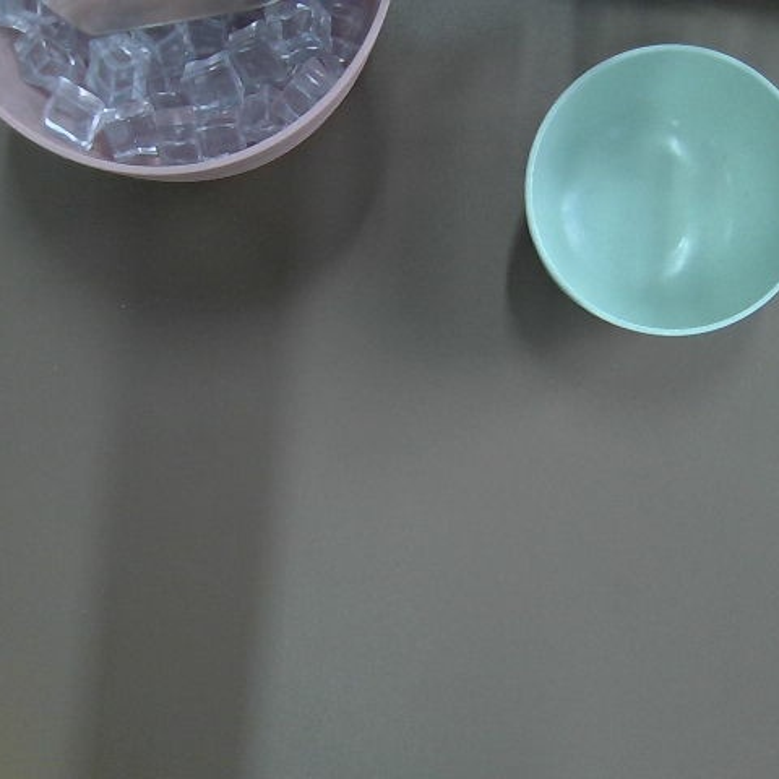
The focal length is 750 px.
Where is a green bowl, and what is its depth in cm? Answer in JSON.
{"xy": [674, 190], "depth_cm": 39.7}
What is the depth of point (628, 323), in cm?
34.9
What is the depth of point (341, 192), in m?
0.406
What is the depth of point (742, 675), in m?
0.404
